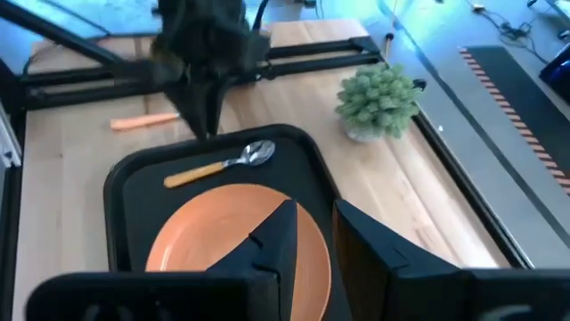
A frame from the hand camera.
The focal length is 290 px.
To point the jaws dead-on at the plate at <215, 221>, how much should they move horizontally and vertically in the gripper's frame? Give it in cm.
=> 12.8 cm to the left / 18.8 cm down.
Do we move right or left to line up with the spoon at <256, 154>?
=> Left.
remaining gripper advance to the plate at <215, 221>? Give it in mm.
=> 289 mm.
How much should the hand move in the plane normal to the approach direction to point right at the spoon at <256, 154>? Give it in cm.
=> 7.4 cm to the left / 11.7 cm down.
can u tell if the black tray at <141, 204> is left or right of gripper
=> Left.
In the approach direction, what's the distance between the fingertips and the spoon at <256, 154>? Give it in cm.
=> 39.6 cm.
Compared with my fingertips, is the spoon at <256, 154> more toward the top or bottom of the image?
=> Top.
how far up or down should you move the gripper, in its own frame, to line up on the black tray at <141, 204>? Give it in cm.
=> 16.6 cm down.
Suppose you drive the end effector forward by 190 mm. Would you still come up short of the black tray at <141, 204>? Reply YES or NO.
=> YES.
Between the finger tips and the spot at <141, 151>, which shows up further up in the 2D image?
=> The spot at <141, 151>.
